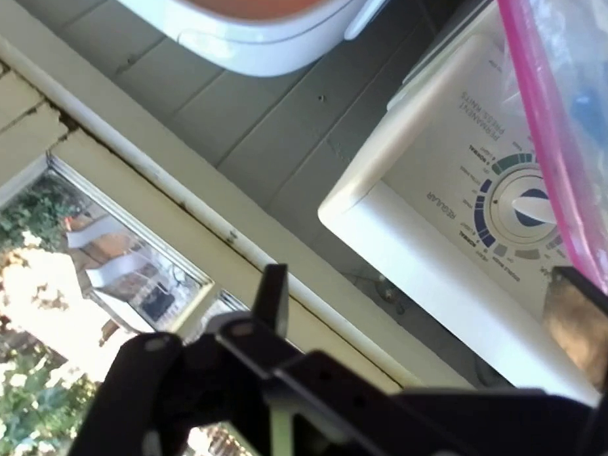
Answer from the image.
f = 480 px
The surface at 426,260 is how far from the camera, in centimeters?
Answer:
41.0
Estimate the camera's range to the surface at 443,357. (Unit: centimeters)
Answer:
64.4
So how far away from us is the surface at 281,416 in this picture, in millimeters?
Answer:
96
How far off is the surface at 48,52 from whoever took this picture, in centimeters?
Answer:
55.9
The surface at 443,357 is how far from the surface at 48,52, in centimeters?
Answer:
61.3
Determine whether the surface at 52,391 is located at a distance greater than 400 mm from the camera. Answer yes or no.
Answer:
yes
